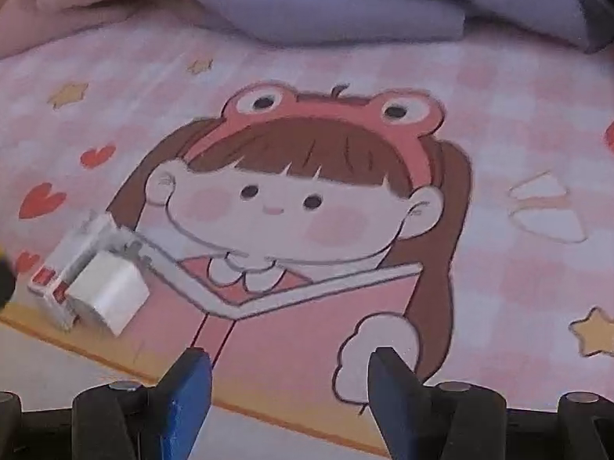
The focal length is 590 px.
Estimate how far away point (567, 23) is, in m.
0.346
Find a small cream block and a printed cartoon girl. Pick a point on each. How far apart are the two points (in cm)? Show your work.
Small cream block: at (111, 289), depth ≈ 25.1 cm
Printed cartoon girl: at (303, 221), depth ≈ 29.4 cm
Offset in the image plane ≈ 9.1 cm
Depth offset = 29.4 − 25.1 = 4.3 cm
Total distance = √(offset in the image plane² + depth offset²) = √(9.1² + 4.3²) = 10.1 cm
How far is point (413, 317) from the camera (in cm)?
24.4
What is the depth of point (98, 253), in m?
0.267
